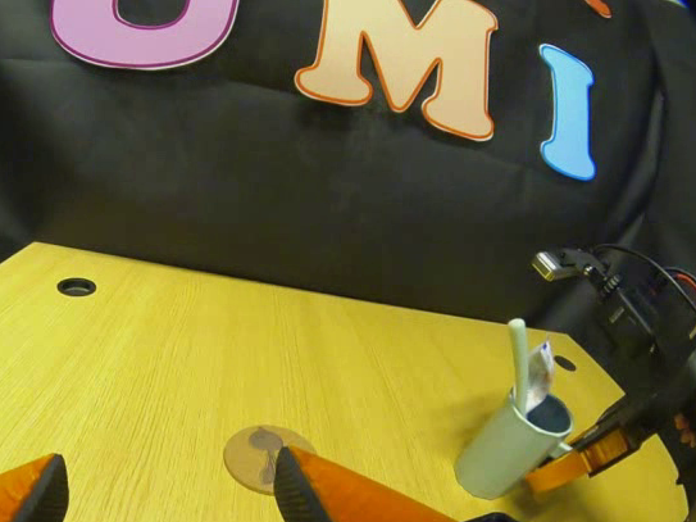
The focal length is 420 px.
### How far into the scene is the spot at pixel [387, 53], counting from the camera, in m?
The depth is 0.539 meters.

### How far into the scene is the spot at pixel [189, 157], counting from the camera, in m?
The depth is 0.513 meters.

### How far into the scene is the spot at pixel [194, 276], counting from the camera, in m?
The depth is 0.558 meters.

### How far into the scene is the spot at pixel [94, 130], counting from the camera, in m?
The depth is 0.449 meters.

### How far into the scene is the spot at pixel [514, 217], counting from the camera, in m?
The depth is 0.696 meters.

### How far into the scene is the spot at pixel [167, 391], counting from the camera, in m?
The depth is 0.310 meters.

